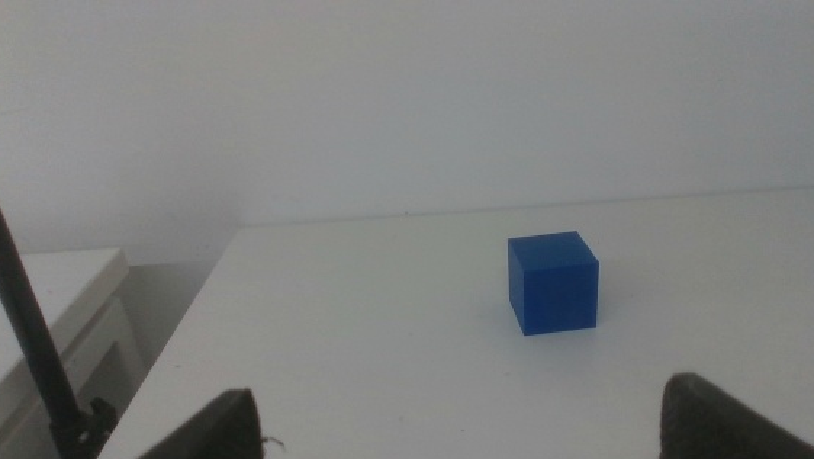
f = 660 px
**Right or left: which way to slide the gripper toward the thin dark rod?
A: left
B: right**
A

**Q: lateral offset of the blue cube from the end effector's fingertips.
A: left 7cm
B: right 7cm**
B

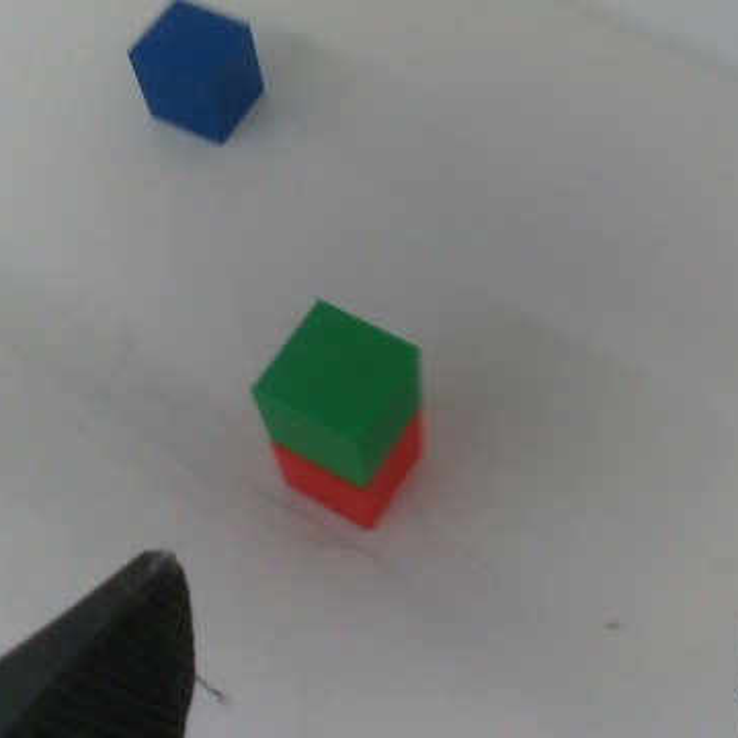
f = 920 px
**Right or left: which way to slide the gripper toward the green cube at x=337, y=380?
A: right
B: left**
B

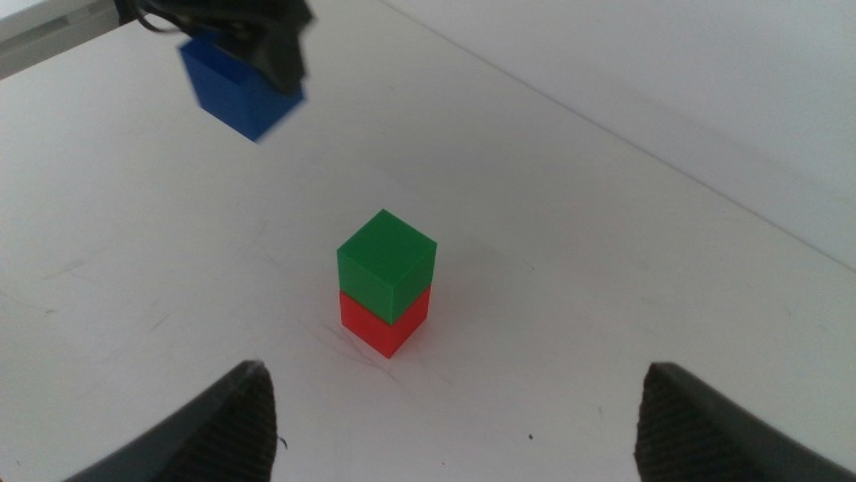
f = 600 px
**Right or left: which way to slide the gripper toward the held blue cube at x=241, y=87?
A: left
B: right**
A

